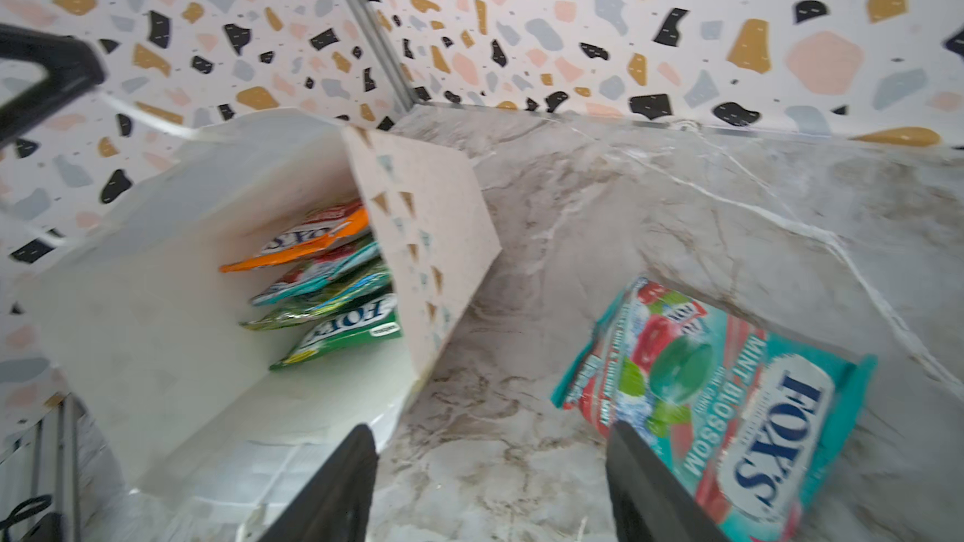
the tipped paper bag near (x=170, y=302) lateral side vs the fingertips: left
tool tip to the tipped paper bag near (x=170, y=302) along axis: 0.15 m
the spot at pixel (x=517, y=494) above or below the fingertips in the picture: below
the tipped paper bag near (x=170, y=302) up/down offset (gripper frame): 0.07 m down
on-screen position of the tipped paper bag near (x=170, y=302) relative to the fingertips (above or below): above
